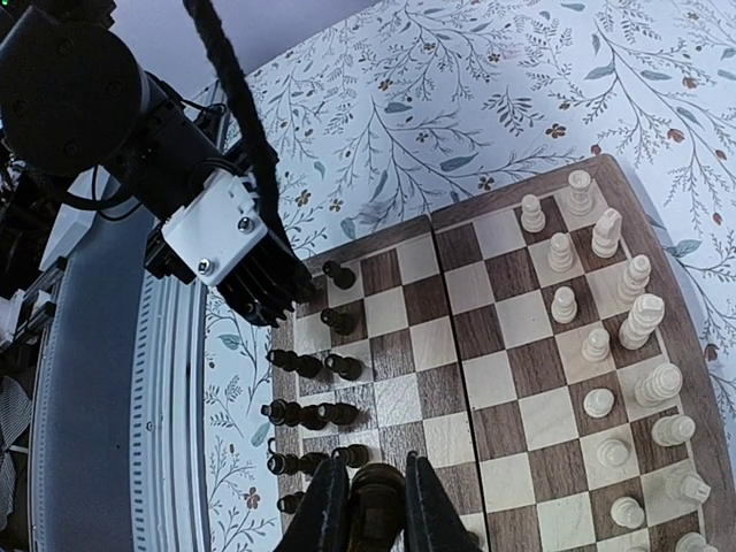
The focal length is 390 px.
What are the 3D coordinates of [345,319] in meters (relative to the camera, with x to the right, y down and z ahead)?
(-0.017, 0.032, 0.269)

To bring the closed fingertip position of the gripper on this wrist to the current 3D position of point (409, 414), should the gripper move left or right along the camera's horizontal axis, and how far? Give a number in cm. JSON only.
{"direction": "right", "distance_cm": 2.3}

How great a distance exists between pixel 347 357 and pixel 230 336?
15.2 centimetres

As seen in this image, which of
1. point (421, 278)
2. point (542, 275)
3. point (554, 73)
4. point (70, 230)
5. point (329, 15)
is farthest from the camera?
point (70, 230)

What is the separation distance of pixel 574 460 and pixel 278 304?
0.17 metres

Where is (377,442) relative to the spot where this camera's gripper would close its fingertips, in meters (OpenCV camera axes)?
(0.003, 0.053, 0.137)

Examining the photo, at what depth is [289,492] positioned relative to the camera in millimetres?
242

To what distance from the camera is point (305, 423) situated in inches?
9.33

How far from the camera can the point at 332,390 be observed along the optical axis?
260 millimetres

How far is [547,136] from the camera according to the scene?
0.29 meters

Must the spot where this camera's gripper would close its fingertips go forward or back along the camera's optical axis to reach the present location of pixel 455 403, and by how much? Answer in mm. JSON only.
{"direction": "forward", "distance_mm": 126}

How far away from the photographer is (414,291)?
0.859 ft

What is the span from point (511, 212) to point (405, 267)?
0.08 metres

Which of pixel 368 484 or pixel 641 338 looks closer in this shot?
pixel 368 484

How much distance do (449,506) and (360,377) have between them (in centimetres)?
19.0

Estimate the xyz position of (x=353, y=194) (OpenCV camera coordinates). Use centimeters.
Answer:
(-1.5, -7.3, 36.0)

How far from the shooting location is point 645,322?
0.490 feet

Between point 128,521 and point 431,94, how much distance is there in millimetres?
577

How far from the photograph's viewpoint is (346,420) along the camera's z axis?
24.1 cm

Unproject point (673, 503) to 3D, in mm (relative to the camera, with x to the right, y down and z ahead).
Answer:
(160, 121, 139)

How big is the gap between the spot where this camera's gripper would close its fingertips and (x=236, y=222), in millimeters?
117

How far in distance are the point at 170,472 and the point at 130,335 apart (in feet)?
0.66

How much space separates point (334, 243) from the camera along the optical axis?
13.64 inches

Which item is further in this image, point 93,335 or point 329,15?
point 329,15

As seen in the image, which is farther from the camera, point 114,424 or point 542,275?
point 114,424

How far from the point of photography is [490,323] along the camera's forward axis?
0.23 meters

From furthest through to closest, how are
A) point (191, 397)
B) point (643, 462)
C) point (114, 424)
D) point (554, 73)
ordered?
1. point (114, 424)
2. point (191, 397)
3. point (554, 73)
4. point (643, 462)
